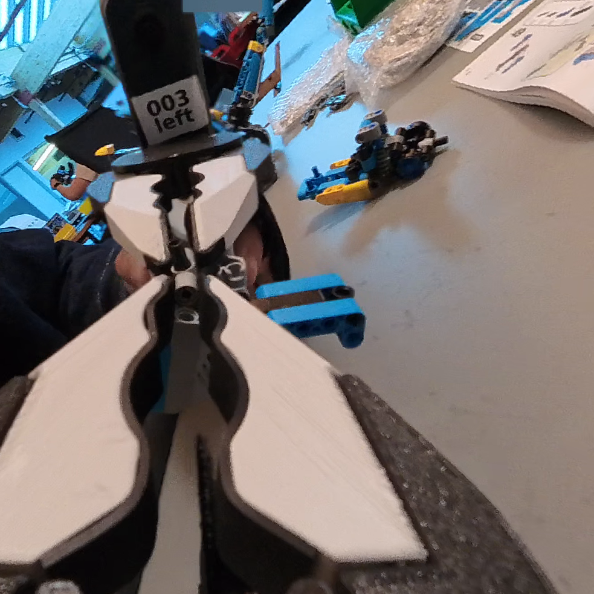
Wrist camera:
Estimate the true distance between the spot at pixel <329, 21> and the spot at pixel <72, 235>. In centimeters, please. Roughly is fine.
311
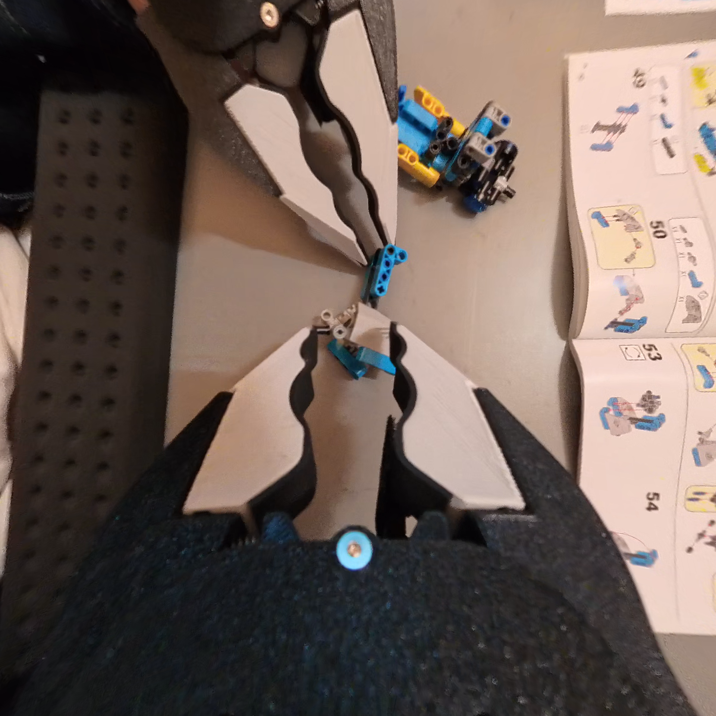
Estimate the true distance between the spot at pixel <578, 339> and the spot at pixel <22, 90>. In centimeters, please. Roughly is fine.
43
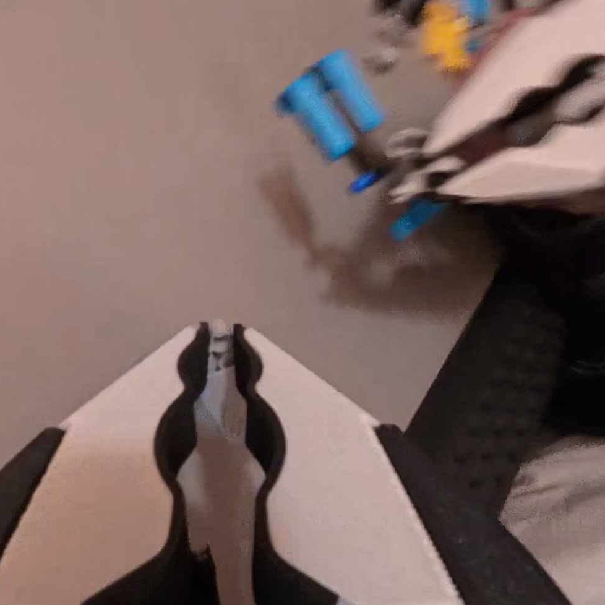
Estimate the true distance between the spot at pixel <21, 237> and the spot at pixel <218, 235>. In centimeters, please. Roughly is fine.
9
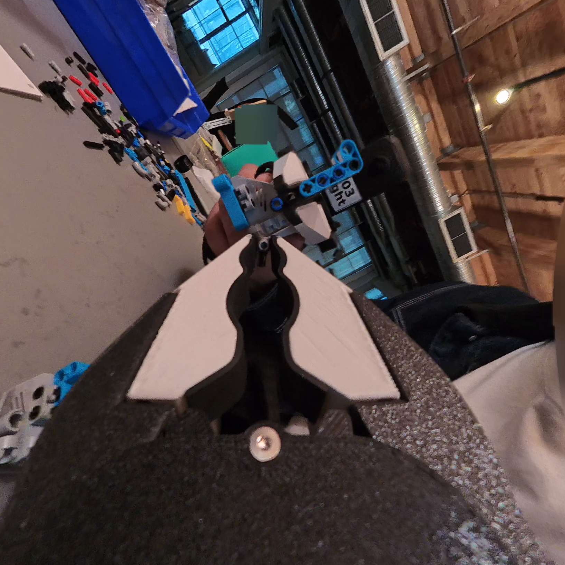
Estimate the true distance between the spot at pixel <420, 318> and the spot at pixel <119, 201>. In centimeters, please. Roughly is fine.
38
